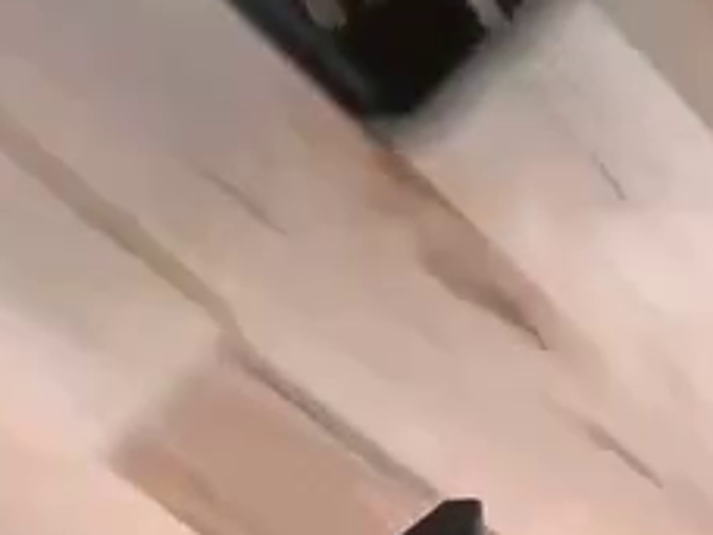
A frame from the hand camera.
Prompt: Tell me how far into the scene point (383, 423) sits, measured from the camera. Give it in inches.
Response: Depth: 8.3 in.

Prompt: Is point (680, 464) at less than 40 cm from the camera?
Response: Yes

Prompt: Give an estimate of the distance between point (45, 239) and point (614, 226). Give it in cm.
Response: Roughly 10.9 cm.

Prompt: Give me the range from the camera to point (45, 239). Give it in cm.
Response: Point (45, 239) sits about 20.9 cm away.

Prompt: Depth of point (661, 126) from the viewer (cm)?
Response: Its depth is about 18.8 cm.

